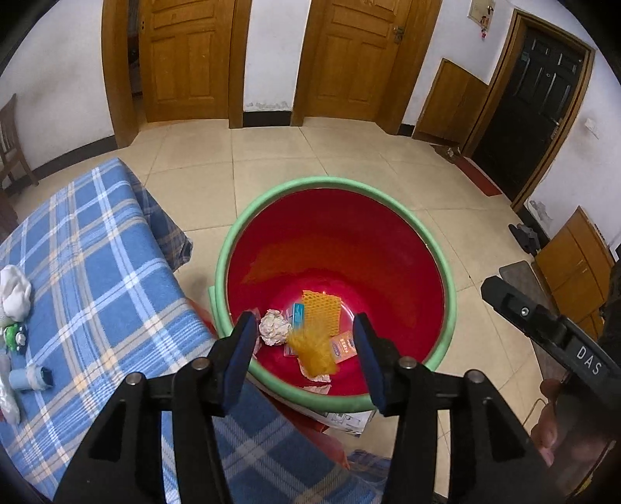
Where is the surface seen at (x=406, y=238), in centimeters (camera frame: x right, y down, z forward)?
(12.1, -2.2, 27.5)

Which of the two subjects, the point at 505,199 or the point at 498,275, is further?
the point at 505,199

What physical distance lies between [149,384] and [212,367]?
2.6cm

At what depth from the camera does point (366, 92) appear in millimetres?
1675

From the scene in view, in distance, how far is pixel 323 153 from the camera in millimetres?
1389

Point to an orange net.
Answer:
[321,310]

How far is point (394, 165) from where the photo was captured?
57.89 inches

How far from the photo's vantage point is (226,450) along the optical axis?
0.318ft

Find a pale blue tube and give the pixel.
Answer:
[31, 378]

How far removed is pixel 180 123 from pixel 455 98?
2414 millimetres

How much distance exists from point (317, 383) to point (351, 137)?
1.724 m

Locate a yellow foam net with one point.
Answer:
(313, 351)

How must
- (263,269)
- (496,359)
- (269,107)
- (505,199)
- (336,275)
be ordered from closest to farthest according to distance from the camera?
(263,269)
(336,275)
(496,359)
(269,107)
(505,199)

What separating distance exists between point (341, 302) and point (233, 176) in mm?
943

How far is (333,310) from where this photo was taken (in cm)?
43.5

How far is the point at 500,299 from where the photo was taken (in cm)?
11.4

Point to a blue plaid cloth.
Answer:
[97, 271]

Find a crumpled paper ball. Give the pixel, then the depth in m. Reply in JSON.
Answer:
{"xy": [274, 328], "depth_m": 0.358}

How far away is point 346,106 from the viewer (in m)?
1.753

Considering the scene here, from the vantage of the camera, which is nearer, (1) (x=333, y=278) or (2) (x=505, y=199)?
(1) (x=333, y=278)

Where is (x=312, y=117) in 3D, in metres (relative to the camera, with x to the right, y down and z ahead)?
(0.041, -1.152, 1.748)

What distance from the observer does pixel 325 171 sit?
4.142 ft

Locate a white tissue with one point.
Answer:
(14,291)
